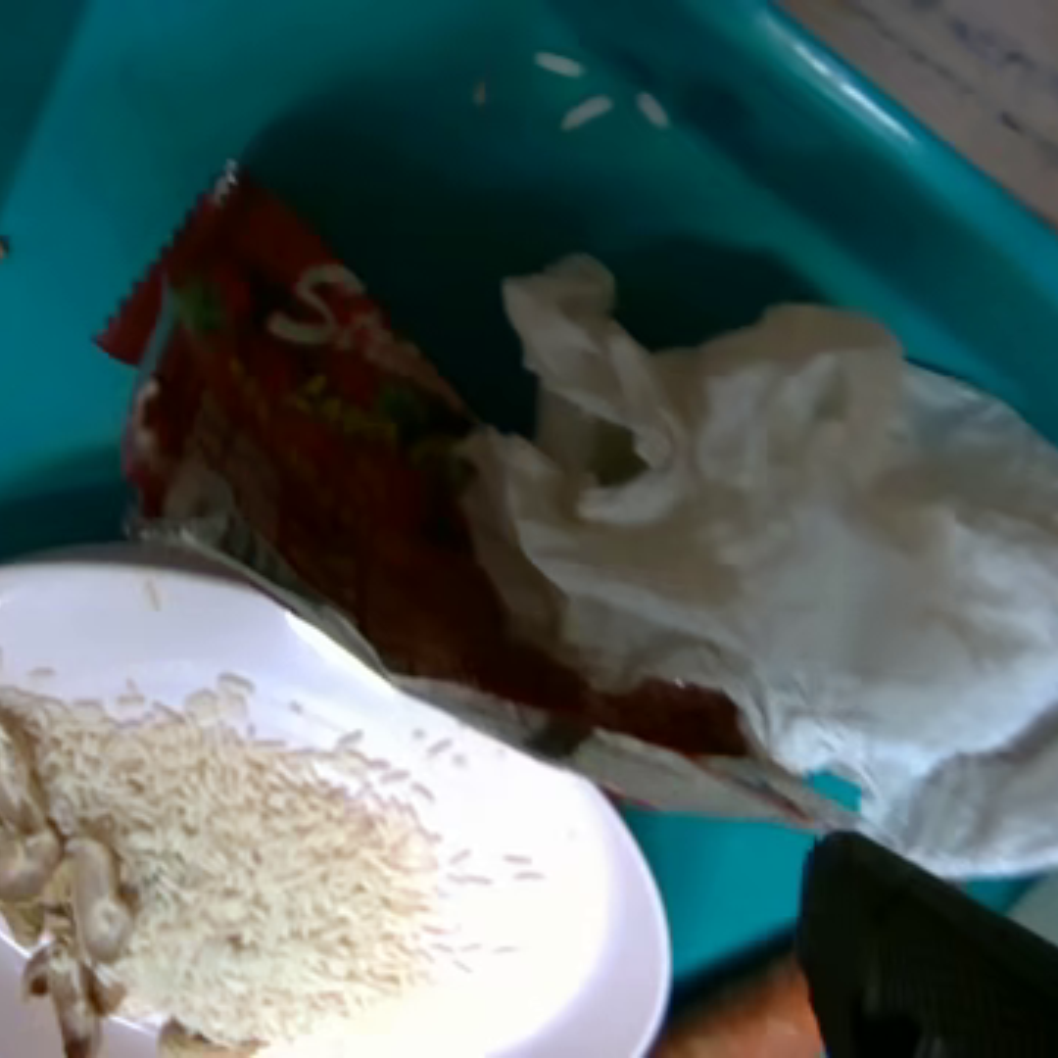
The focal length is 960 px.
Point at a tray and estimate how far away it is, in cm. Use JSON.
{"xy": [69, 116], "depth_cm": 13.8}
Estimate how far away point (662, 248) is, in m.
0.134
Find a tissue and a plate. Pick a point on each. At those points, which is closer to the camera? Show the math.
Tissue: at (786, 527), depth: about 10.4 cm
Plate: at (113, 621), depth: about 17.9 cm
Depths: 10.4 < 17.9
Closer to the camera: tissue
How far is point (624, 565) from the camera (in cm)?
11.0
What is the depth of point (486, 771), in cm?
18.3
